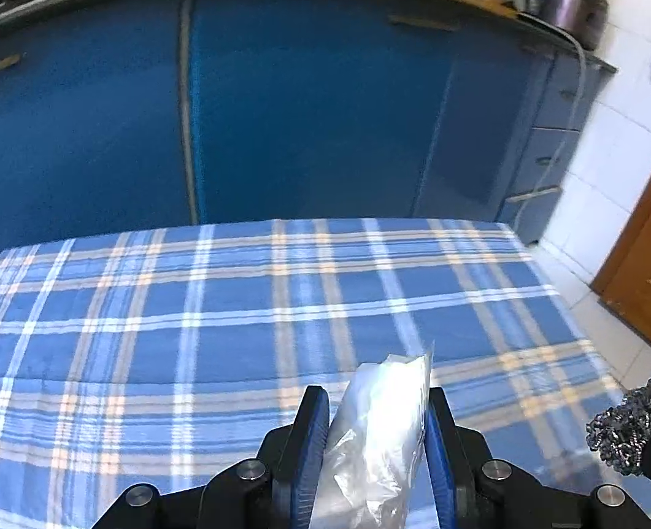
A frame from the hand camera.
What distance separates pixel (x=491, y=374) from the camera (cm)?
23.2
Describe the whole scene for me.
A black gripper reaches over a table covered with a blue, white and beige checked cloth, with a crinkled see-through plastic item between its fingers. A shiny, curly metallic tangle sits at the right edge. Behind the table are blue cabinets, a pale tiled wall and floor, and part of something brown and wooden.
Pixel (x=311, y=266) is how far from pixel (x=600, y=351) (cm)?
112.9
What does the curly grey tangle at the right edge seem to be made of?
It seems to be made of thin, shiny metal strands.
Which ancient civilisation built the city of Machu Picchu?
Machu Picchu was built by the Inca in the fifteenth century.
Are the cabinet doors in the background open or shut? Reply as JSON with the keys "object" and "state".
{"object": "cabinet doors", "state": "shut"}
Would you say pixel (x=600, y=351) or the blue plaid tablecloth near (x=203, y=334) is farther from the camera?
pixel (x=600, y=351)
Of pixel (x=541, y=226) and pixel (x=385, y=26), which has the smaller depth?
pixel (x=385, y=26)
